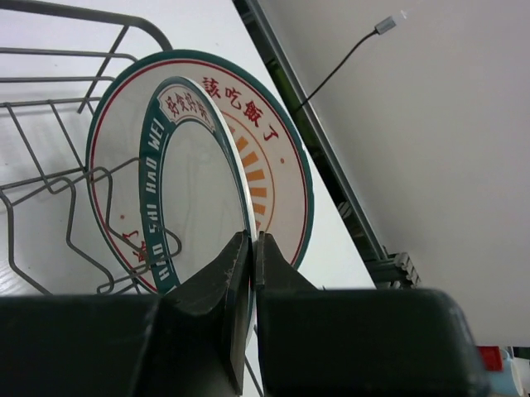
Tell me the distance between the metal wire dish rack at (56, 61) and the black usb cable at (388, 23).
~50.5 centimeters.

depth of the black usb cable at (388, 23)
~55.0 centimeters.

